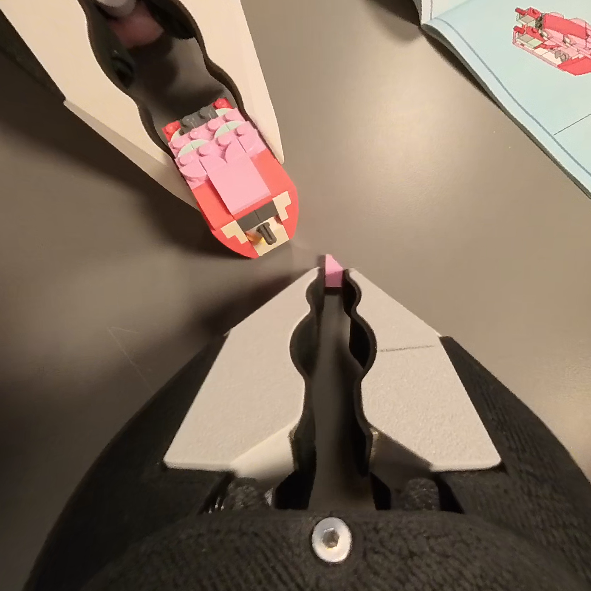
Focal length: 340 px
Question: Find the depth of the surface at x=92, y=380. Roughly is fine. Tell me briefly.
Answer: 6 inches from the camera.

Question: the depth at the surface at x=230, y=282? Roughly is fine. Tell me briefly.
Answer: 7 inches or so.

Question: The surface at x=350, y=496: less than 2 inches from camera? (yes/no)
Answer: no

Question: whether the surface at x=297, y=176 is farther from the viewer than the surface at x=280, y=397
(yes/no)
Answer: yes

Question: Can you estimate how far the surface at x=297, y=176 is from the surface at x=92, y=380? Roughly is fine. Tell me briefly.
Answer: My estimate is 5 inches.

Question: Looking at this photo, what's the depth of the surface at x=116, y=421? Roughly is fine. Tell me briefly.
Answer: About 6 inches from the camera.

